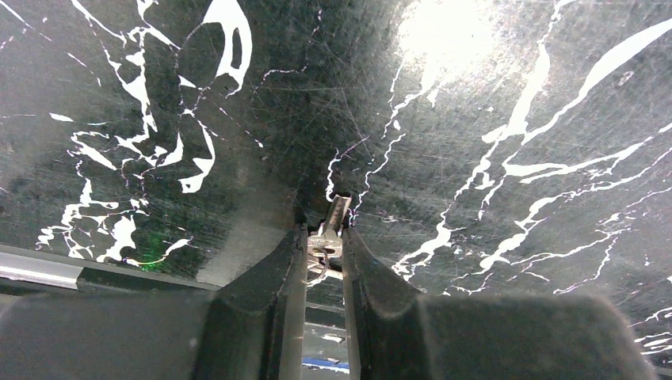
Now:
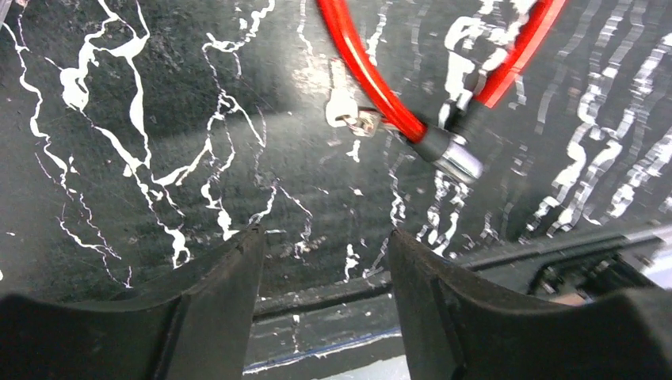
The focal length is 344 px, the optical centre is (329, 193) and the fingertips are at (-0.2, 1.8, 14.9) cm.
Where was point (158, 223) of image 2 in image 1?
[440, 214]
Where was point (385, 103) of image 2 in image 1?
out of view
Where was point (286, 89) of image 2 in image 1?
out of view
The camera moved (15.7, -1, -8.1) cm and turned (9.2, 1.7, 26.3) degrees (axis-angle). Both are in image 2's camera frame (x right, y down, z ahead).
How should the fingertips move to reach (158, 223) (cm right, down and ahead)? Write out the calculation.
Same point in image 1: (440, 214)
Lens distortion: small
With the camera's turn undone = (440, 214) rotated by (-9.2, -1.7, -26.3) degrees = (441, 218)
Parallax in x = 441 - 158 = 283 px
Pixels from centre = 441 - 329 = 112 px
Depth = (focal length × move right - pixels from centre × move ahead) / parallax = (344 × 15.7 - 112 × (-8.1)) / 283 = (5400.8 - (-907.2)) / 283 = 6308 / 283 = 22.3 cm
Right of the camera = (x - centre x) × depth / focal length = (158 - 329) × 22.3 / 344 = -11.1 cm
Down from the camera = (y - centre y) × depth / focal length = (223 - 193) × 22.3 / 344 = 1.9 cm
From the fingertips = (right, down, depth) - fingertips = (-11.1, 1.9, 22.3) - (-0.2, 1.8, 14.9) = (-10.9, 0.1, 7.4) cm
If I closed now, would that point be between the fingertips? no
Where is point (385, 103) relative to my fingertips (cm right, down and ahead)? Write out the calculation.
Same point in image 1: out of view, so can't triangulate
Depth ≈ 20.8 cm
Right of the camera = (x - centre x) × depth / focal length = (385 - 329) × 20.8 / 344 = 3.4 cm
Down from the camera = (y - centre y) × depth / focal length = (103 - 193) × 20.8 / 344 = -5.4 cm
From the fingertips = (right, down, depth) - fingertips = (3.4, -5.4, 20.8) - (-0.2, 1.8, 14.9) = (3.6, -7.2, 5.9) cm
If I closed now, would that point be between the fingertips? no
